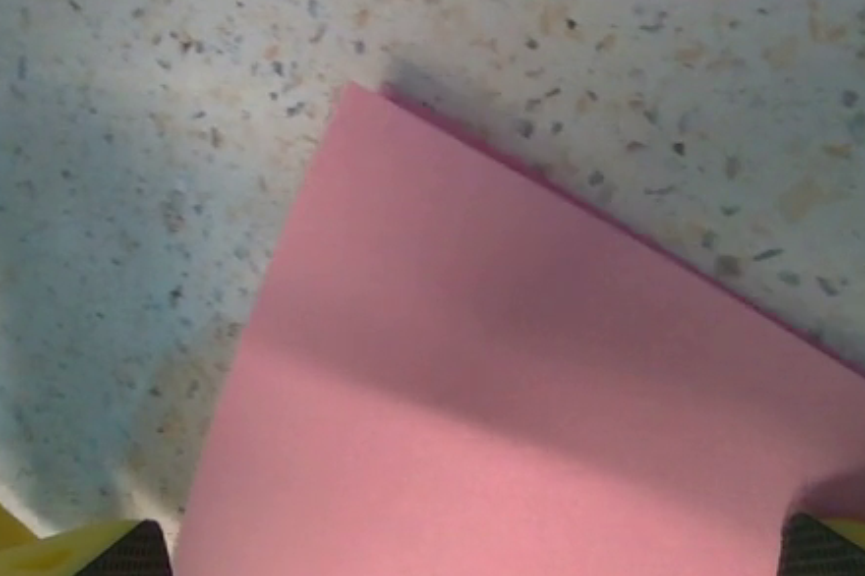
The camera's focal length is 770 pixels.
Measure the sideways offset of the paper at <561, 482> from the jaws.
right: 1.2 cm
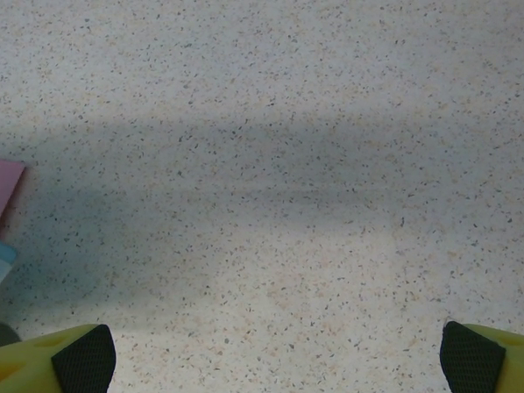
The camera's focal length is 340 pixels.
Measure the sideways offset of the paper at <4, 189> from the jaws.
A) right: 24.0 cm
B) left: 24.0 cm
B
